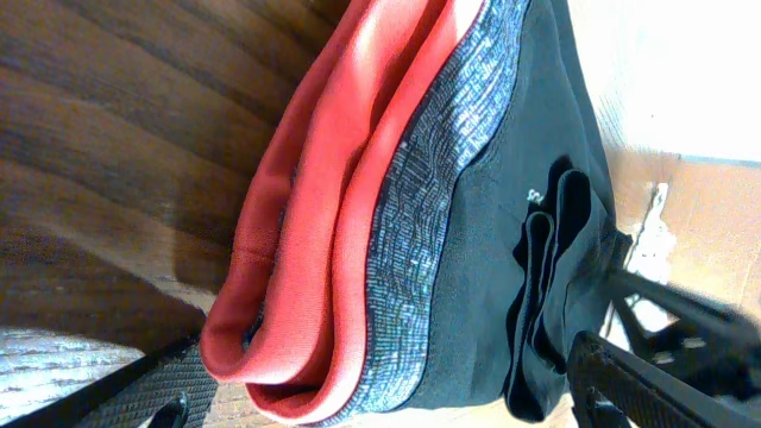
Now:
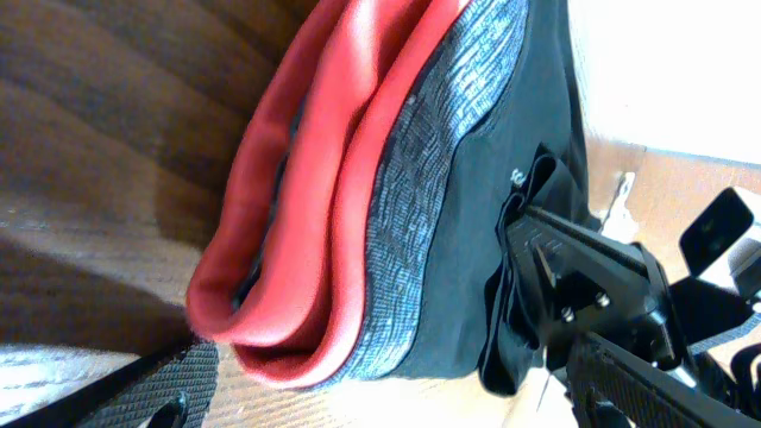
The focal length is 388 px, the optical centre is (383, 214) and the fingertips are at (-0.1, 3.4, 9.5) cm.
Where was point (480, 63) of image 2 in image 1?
[473, 102]
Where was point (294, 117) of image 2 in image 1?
[294, 168]
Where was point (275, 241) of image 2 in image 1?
[276, 288]
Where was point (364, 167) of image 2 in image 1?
[361, 209]
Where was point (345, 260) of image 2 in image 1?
[345, 299]
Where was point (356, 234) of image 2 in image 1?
[355, 274]
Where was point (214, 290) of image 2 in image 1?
[224, 333]
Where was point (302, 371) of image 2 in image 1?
[309, 409]
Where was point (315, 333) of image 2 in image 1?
[320, 371]
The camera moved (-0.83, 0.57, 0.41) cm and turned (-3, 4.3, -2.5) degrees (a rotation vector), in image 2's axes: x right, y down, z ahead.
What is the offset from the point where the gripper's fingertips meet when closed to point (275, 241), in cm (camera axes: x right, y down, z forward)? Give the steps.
In image 1: (276, 288)
Lens distortion: small
With the camera's turn undone = (276, 288) rotated by (3, -4.3, 2.5) degrees = (242, 263)
Parallax in x = 242 − 275 = -33 px
Pixels from centre = 242 − 383 = -141 px
Depth = (focal length × move right − pixels from centre × move ahead) ÷ parallax = (388 × (-0.83) − (-141) × 0.41) ÷ (-33) = (-322.04 − (-57.81)) ÷ (-33) = -264.23 ÷ (-33) = 8.0 cm
Right of the camera = (x − centre x) × depth ÷ focal length = (275 − 383) × 8.0 ÷ 388 = -2.2 cm
Down from the camera = (y − centre y) × depth ÷ focal length = (241 − 214) × 8.0 ÷ 388 = 0.6 cm
From the fingertips = (right, down, depth) − fingertips = (-2.2, 0.6, 8.0) − (-0.1, 3.4, 9.5) = (-2.1, -2.8, -1.5) cm
Would the fingertips close on that exact spot? no
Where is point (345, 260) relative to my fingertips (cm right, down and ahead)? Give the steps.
In image 1: (345, 299)
Lens distortion: small
With the camera's turn undone = (345, 299) rotated by (3, -4.3, 2.5) degrees = (313, 276)
Parallax in x = 313 − 345 = -32 px
Pixels from centre = 313 − 383 = -70 px
Depth = (focal length × move right − pixels from centre × move ahead) ÷ parallax = (388 × (-0.83) − (-70) × 0.41) ÷ (-32) = (-322.04 − (-28.7)) ÷ (-32) = -293.34 ÷ (-32) = 9.2 cm
Right of the camera = (x − centre x) × depth ÷ focal length = (345 − 383) × 9.2 ÷ 388 = -0.9 cm
Down from the camera = (y − centre y) × depth ÷ focal length = (260 − 214) × 9.2 ÷ 388 = 1.1 cm
From the fingertips = (right, down, depth) − fingertips = (-0.9, 1.1, 9.2) − (-0.1, 3.4, 9.5) = (-0.8, -2.3, -0.3) cm
Would the fingertips close on that exact spot? no
